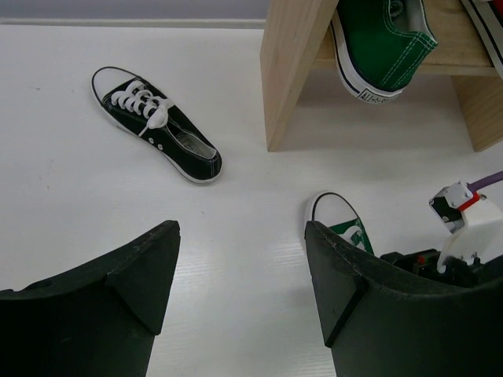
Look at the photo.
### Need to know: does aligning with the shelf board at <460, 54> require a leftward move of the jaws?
No.

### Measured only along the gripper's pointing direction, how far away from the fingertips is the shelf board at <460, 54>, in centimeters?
24.6 centimeters.

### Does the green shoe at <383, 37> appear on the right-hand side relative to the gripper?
Yes.

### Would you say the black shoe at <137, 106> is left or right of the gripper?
Left.

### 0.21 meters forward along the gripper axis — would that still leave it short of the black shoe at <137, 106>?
Yes.

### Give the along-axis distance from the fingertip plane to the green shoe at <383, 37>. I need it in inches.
7.6 inches.

